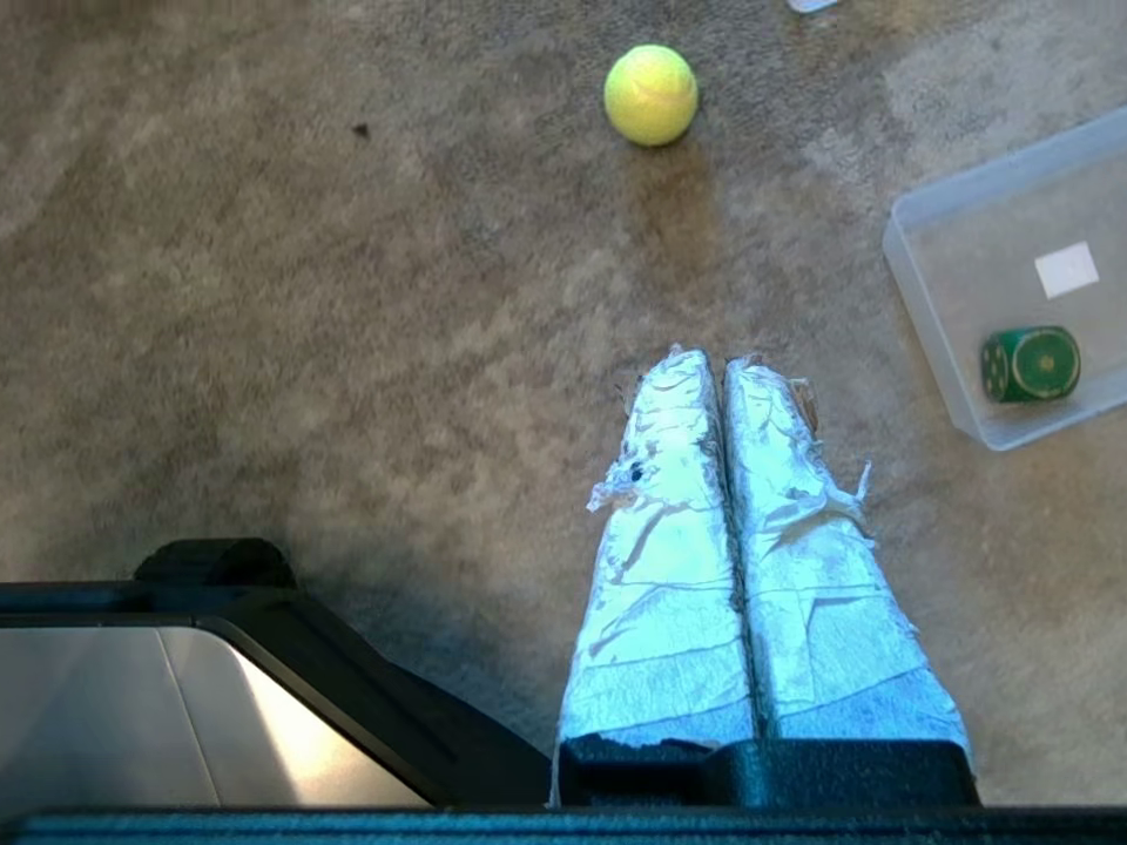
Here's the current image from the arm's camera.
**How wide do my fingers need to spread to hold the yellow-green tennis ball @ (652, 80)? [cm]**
approx. 6.5 centimetres

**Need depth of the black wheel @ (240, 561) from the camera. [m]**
approx. 0.514 metres

